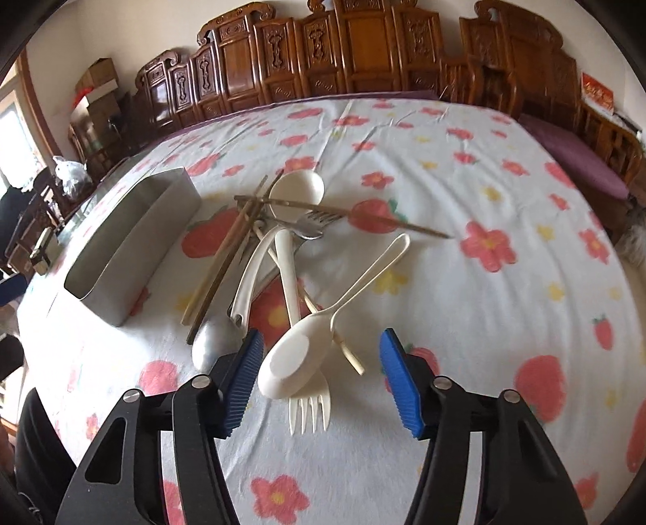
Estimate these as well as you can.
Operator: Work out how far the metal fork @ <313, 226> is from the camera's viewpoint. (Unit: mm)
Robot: 209
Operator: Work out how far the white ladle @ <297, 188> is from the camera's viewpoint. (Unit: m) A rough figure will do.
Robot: 0.24
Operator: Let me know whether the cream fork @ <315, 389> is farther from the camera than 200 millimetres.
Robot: No.
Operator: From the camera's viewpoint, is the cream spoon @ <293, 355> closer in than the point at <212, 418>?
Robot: No.
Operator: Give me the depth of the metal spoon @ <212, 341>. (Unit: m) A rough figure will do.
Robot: 0.15
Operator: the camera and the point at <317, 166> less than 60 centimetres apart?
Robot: Yes.
